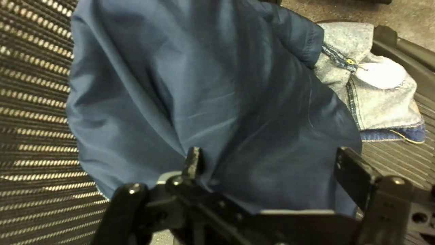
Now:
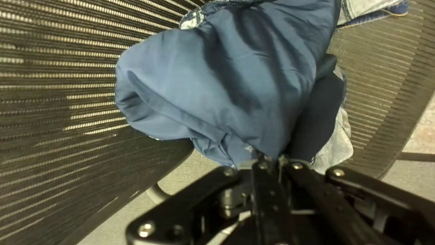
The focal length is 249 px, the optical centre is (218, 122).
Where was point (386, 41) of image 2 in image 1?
[394, 166]
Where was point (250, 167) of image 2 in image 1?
on the gripper
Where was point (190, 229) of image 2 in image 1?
on the gripper
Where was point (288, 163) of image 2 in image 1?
on the gripper
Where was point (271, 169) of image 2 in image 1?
on the gripper
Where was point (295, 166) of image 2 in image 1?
on the gripper
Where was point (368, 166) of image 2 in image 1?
out of view
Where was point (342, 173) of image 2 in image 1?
on the gripper
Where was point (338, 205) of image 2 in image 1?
on the gripper
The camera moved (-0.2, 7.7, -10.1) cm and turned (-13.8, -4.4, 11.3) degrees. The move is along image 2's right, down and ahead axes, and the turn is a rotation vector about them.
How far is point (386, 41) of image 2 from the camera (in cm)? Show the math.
In image 1: (394, 166)
Lens distortion: small
With the camera's turn undone = (394, 166) rotated by (13.8, 4.4, -11.3) degrees = (425, 67)
Parallax in x = 425 - 386 = 39 px
Pixels from centre = 425 - 218 = 207 px
Depth = (focal length * move right - pixels from centre * move ahead) / parallax = (249 * (-0.2) - 207 * (-10.1)) / 39 = (-49.8 - (-2090.7)) / 39 = 2040.9 / 39 = 52.3 cm
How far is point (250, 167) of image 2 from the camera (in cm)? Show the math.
In image 1: it moves with the camera, so can't triangulate
Estimated depth ≈ 13.3 cm
